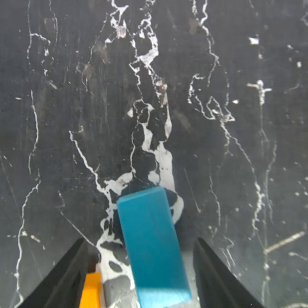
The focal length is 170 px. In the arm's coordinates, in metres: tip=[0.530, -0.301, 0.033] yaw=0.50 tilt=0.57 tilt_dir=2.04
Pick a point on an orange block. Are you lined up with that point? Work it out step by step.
Orange block: at (91, 290)
Going straight down, the gripper lands at: (141, 247)
Error right in the image ≈ -0.029 m
Error up in the image ≈ -0.025 m
Image right, in the arm's axes = (cos(yaw), sin(yaw)) = (cos(0.50), sin(0.50)) = (0.878, 0.479)
Image up, in the arm's axes = (-sin(yaw), cos(yaw)) = (-0.479, 0.878)
Move = error right × image right + error up × image up = -0.029 × (0.878, 0.479) + (-0.025) × (-0.479, 0.878) = (-0.013, -0.036) m
New position = tip + move = (0.530, -0.301) + (-0.013, -0.036) = (0.517, -0.337) m
Length of the move = √((-0.013)² + (-0.036)²) = 0.038 m
Lined up (within 0.02 m)? 0.038 ≥ 0.02, so no
